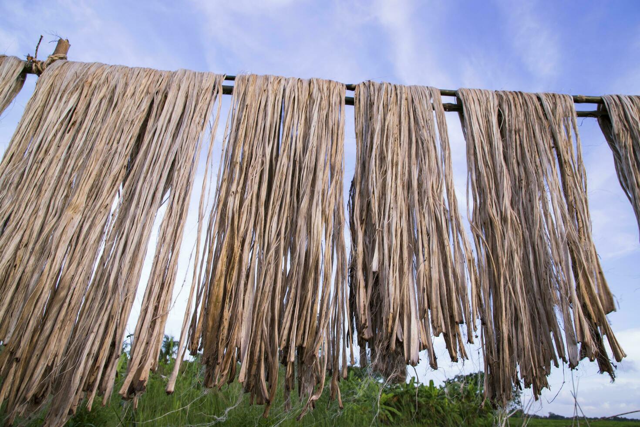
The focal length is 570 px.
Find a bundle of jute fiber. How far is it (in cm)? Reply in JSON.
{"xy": [276, 244], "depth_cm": 211.7}
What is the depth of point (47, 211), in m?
2.148
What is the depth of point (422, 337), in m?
2.008
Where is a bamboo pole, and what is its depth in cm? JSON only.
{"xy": [351, 88], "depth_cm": 250.9}
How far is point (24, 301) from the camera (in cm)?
200.1
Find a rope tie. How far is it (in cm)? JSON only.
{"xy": [45, 63], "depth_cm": 249.8}
